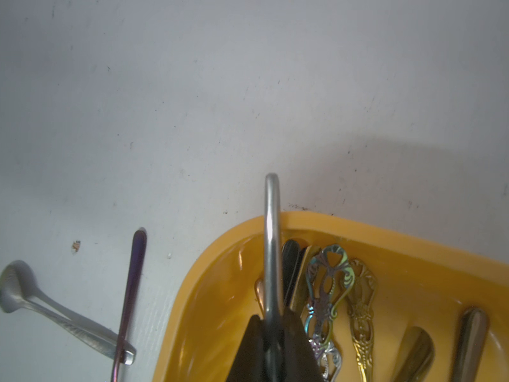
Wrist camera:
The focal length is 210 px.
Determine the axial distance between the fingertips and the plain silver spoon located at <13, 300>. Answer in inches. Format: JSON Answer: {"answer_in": 3}
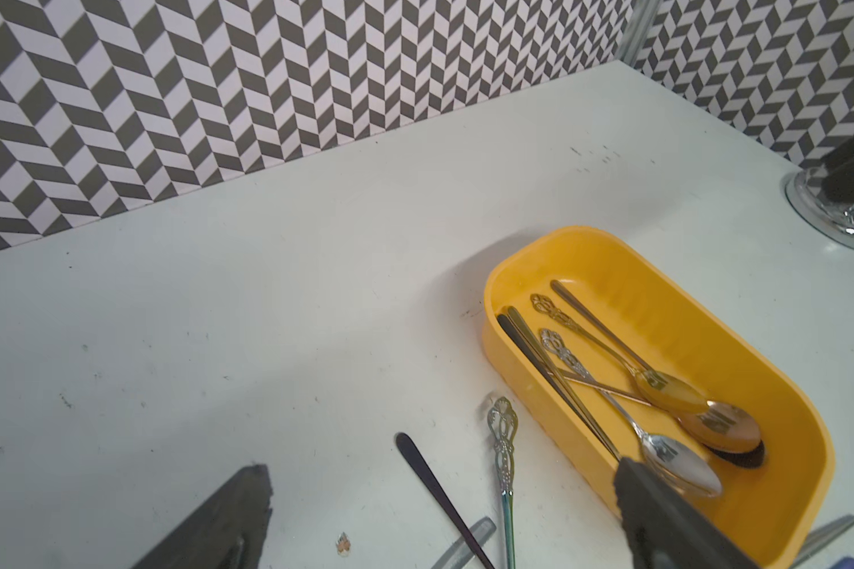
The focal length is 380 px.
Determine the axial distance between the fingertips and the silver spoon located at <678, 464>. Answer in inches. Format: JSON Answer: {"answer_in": 5}
